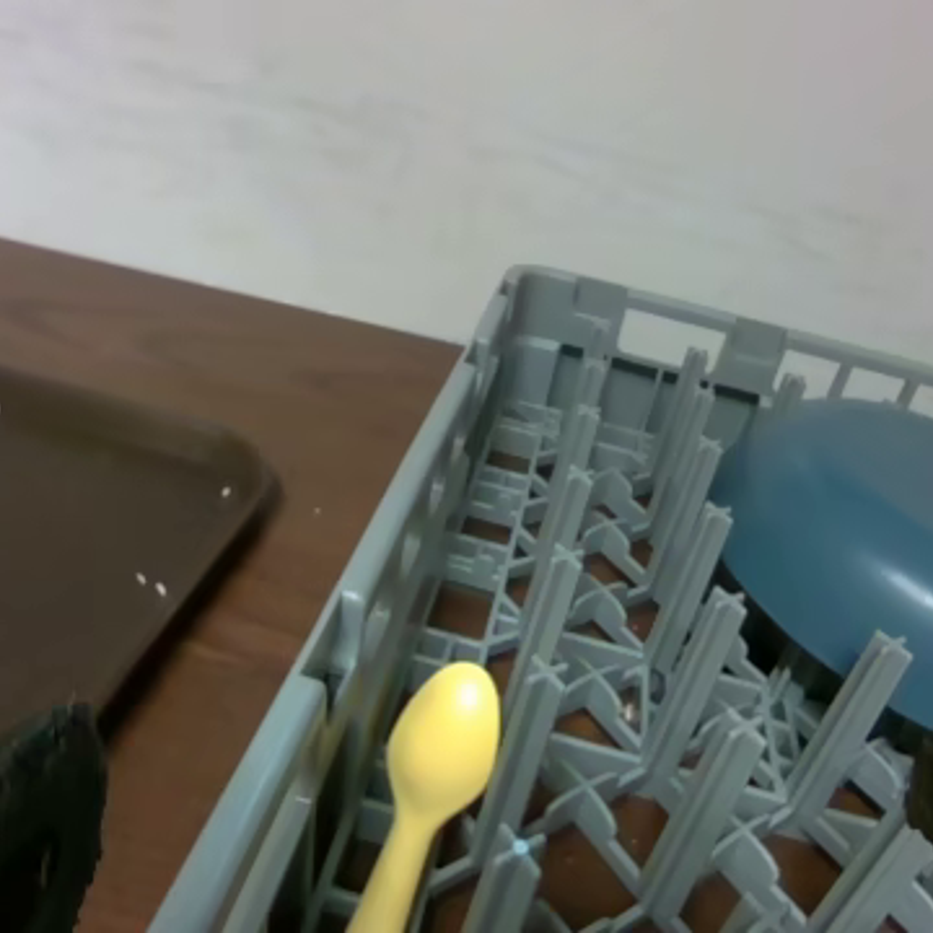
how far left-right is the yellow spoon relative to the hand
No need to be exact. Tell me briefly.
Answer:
Estimate: 2 centimeters left.
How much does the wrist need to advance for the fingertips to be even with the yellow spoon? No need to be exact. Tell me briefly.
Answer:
12 centimeters along the approach axis.
